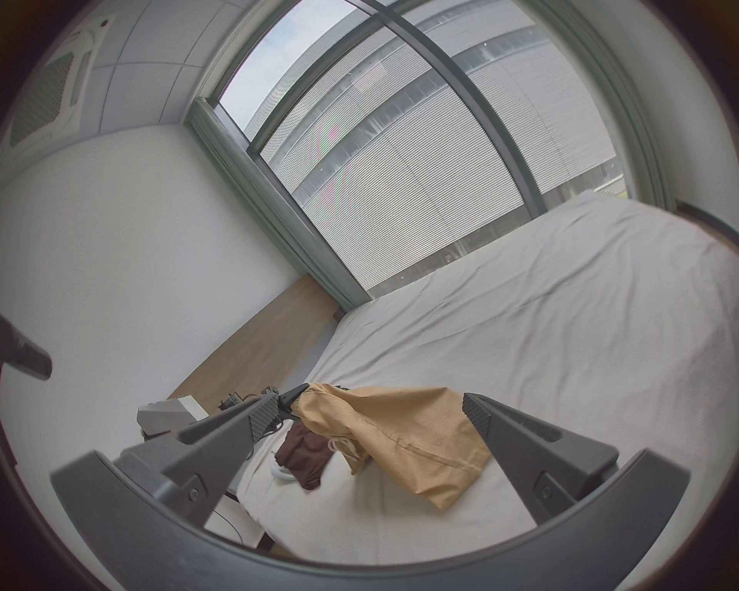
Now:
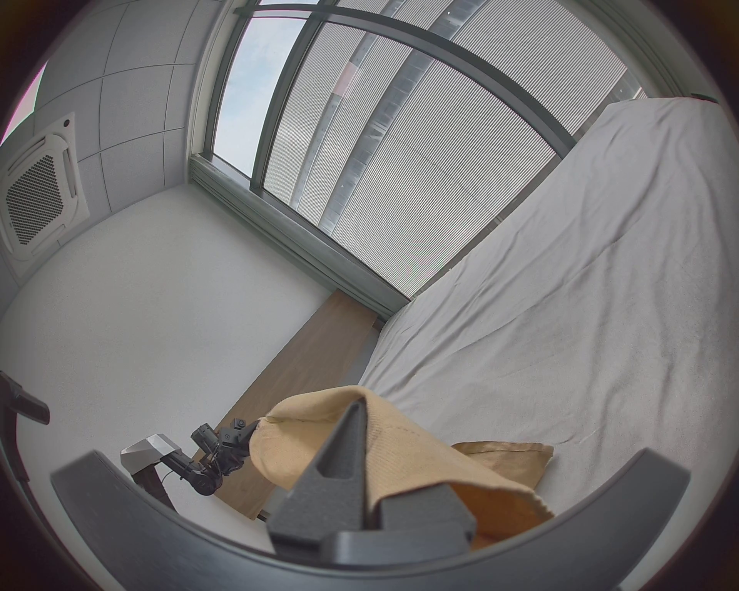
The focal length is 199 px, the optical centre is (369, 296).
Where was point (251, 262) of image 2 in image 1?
[229, 226]
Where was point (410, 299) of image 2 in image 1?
[372, 297]
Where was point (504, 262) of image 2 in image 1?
[463, 287]
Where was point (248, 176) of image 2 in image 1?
[248, 138]
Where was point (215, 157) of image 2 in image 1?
[219, 107]
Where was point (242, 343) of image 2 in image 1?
[209, 307]
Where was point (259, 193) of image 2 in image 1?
[254, 159]
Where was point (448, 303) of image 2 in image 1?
[411, 308]
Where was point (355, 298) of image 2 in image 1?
[322, 285]
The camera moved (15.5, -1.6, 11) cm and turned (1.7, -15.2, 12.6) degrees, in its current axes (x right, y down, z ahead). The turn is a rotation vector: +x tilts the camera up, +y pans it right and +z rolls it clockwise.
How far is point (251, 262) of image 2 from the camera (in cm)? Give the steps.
Match in image 1: (229, 226)
Lens distortion: too large to triangulate
Depth by eye ≈ 140.8 cm
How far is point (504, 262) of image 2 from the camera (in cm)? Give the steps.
Match in image 1: (463, 287)
Lens distortion: too large to triangulate
Depth by eye ≈ 62.3 cm
